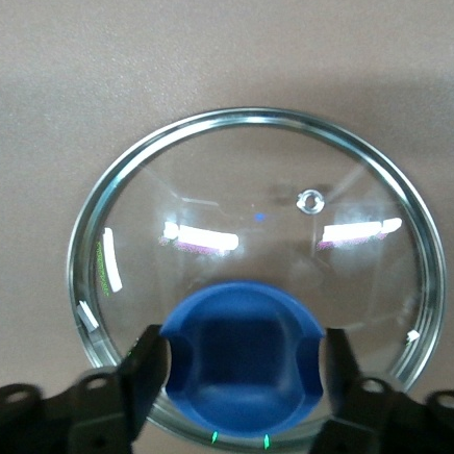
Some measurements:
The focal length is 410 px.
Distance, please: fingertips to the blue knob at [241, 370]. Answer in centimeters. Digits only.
2.3
